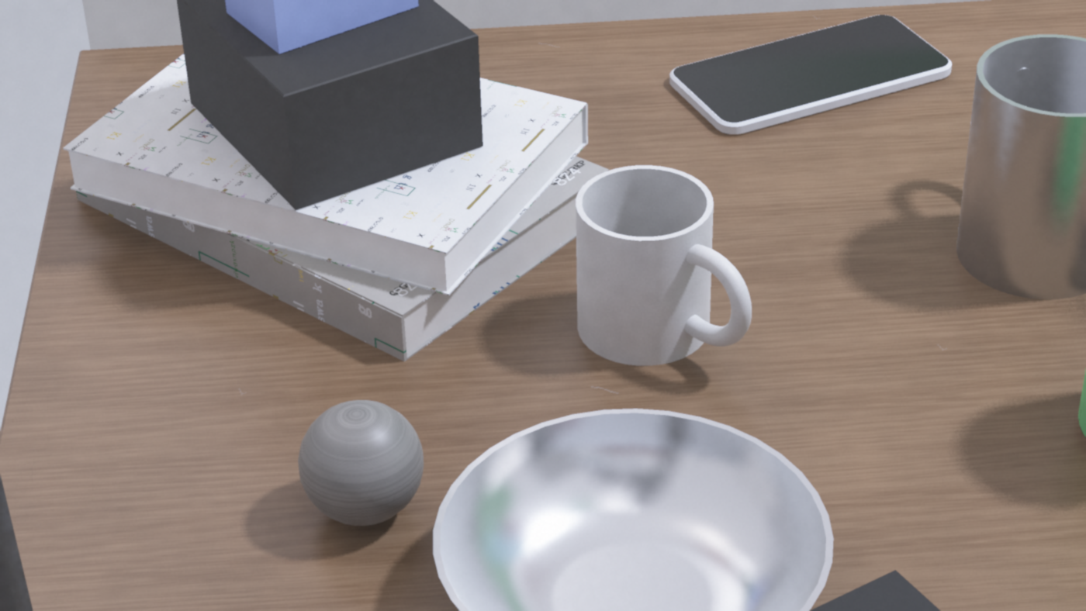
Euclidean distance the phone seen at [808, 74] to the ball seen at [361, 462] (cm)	46.5
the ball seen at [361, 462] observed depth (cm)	92.0
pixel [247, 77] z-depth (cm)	106.3
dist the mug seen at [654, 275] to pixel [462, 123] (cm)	15.0
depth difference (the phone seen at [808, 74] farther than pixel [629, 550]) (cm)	32.9
